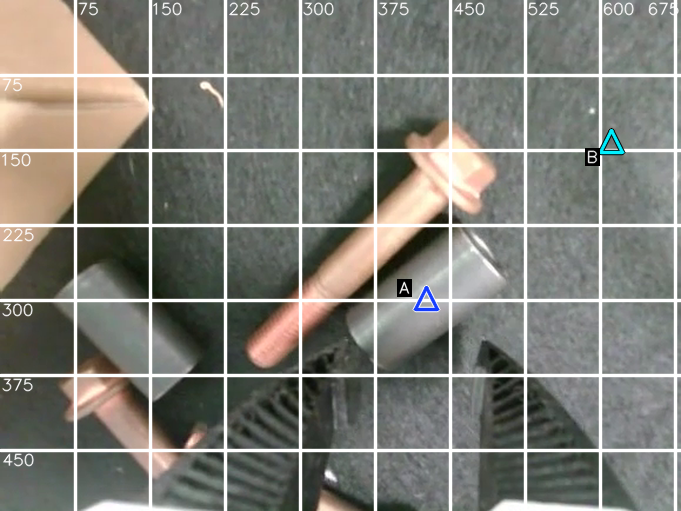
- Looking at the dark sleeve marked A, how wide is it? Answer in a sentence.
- To grasp the dark sleeve marked A, the gripper must open about 0.019 meters.
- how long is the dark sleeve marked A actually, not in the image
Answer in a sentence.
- The overall length of the dark sleeve marked A works out to 0.039 meters.
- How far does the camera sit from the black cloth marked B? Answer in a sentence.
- The black cloth marked B appears at a camera distance of 0.115 meters.
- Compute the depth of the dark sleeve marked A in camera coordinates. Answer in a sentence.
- Measured from the camera, the dark sleeve marked A is 0.125 meters away.
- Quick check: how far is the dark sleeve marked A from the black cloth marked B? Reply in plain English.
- Straight-line distance, the dark sleeve marked A to the black cloth marked B: 0.053 meters.
